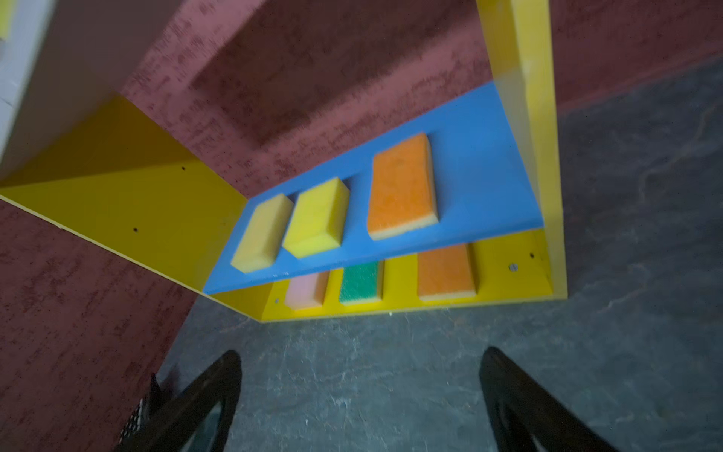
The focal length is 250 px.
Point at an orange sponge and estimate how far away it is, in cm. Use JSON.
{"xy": [403, 201], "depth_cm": 24.5}
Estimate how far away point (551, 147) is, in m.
0.145
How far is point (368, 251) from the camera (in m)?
0.264
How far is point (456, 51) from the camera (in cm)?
38.5
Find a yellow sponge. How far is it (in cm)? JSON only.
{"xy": [314, 232], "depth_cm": 28.2}
